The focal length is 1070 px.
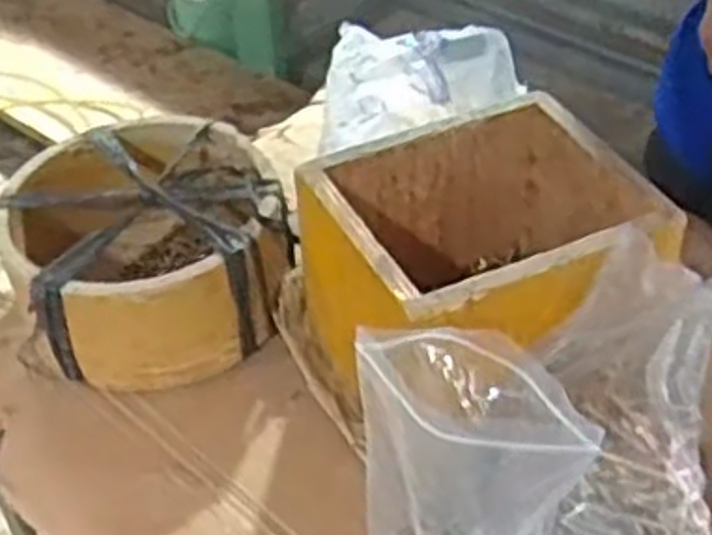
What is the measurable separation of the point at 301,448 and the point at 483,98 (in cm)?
38.2

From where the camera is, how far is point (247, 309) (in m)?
0.84

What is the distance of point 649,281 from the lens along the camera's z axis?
70.4 cm

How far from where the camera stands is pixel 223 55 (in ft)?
9.13

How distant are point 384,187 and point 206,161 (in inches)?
8.48

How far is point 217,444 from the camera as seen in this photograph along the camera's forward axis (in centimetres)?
81.2

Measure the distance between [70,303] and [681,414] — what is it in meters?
0.44

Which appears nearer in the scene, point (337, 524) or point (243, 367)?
point (337, 524)

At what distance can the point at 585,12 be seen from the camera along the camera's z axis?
2.04 m

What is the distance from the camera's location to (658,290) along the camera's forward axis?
27.86 inches

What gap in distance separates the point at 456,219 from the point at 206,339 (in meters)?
0.22

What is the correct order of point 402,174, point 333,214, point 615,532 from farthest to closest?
point 402,174 > point 333,214 > point 615,532

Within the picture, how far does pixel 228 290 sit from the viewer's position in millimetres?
811

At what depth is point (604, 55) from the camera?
213.8 centimetres

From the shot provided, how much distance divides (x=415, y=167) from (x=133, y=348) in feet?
0.83

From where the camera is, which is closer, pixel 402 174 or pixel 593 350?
pixel 593 350

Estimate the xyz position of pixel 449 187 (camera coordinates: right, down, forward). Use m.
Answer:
(0.073, -0.061, 0.837)

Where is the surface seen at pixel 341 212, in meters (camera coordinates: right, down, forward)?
(-0.010, -0.036, 0.724)

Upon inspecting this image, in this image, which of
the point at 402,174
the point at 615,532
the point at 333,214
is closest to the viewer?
the point at 615,532

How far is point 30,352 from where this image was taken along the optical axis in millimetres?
864

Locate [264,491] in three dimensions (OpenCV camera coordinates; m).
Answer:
(-0.066, 0.162, 0.772)

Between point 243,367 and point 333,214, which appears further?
point 243,367

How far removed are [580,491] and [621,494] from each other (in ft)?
0.08
